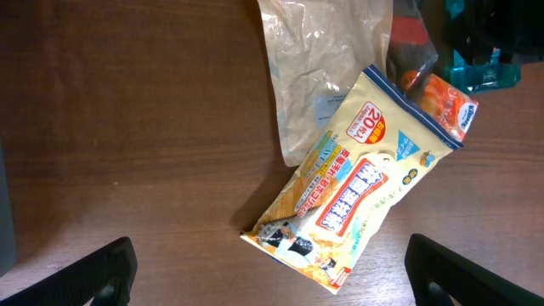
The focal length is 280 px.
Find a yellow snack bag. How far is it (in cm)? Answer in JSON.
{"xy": [382, 144], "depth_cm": 27.4}
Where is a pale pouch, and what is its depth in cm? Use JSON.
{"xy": [325, 34], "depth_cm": 28.6}
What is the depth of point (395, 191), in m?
0.293
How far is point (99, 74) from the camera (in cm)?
27.6
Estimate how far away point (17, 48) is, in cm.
26.2
